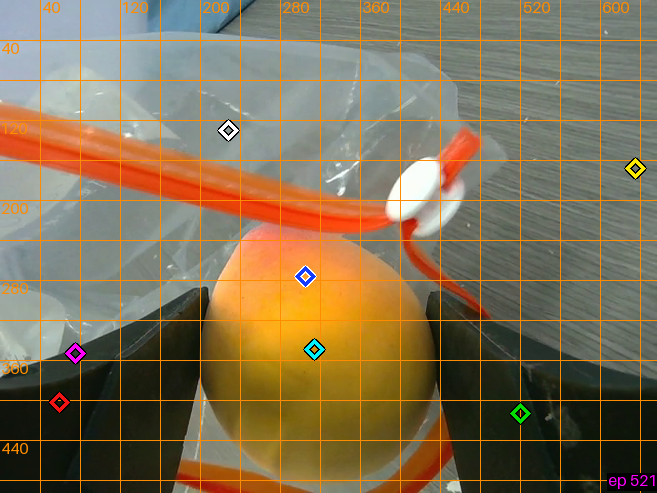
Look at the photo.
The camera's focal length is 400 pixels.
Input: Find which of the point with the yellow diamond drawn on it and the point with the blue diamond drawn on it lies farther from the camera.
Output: point with the yellow diamond drawn on it
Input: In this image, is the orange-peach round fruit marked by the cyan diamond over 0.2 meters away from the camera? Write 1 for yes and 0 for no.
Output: 0
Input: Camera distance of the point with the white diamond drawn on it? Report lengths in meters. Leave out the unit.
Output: 0.384
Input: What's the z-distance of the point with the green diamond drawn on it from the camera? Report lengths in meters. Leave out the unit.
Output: 0.080
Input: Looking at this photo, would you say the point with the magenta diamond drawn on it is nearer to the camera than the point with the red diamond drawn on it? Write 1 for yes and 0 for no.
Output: 0
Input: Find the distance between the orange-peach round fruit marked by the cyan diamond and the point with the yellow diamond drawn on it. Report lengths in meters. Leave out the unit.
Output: 0.186
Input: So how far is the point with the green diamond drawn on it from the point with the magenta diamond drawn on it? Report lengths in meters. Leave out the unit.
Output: 0.095
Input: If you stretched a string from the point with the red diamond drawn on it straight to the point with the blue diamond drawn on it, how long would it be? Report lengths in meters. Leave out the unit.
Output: 0.063
